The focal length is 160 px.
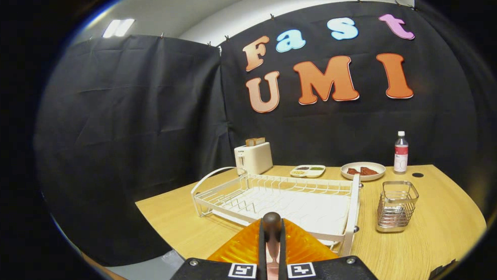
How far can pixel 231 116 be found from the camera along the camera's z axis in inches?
49.43

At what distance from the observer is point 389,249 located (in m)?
0.130

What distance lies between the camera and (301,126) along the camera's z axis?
901 mm

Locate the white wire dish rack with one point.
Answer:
(276, 201)

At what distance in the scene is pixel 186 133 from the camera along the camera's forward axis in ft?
3.505

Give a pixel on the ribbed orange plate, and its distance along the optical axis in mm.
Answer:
(241,251), 81 mm

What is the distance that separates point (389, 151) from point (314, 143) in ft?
1.387

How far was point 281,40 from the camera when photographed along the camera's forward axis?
0.908m

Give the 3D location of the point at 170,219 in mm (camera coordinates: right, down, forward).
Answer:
(-238, 253, 386)

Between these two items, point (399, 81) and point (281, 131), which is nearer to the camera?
point (399, 81)

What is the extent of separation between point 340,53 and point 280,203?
90.2cm

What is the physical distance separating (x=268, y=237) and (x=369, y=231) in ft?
0.860

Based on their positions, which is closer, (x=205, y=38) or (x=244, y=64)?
(x=244, y=64)

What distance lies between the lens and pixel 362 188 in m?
0.408

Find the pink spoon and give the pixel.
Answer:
[272, 261]

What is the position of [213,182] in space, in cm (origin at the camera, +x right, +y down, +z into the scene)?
(-16.3, 21.6, 70.8)

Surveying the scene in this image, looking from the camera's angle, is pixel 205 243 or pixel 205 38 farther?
pixel 205 38

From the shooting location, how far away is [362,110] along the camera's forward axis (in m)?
0.663

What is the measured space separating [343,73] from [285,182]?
0.704 meters

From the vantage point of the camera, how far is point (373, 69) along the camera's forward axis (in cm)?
58.1
